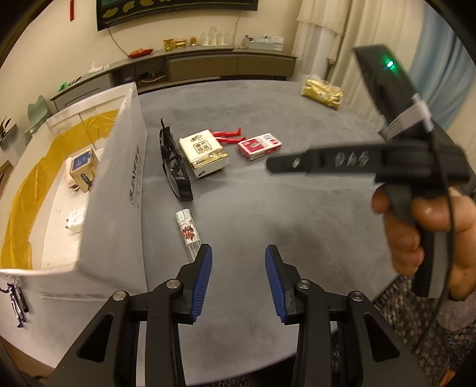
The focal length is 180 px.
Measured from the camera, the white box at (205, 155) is twenty-five centimetres away.
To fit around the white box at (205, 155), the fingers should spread five centimetres.
